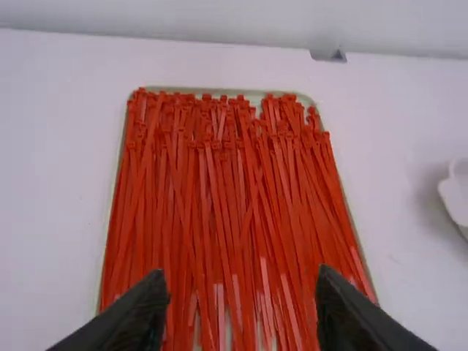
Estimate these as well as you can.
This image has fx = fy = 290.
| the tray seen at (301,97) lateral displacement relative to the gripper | Right by 0.090 metres |
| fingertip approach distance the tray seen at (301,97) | 0.362 metres |
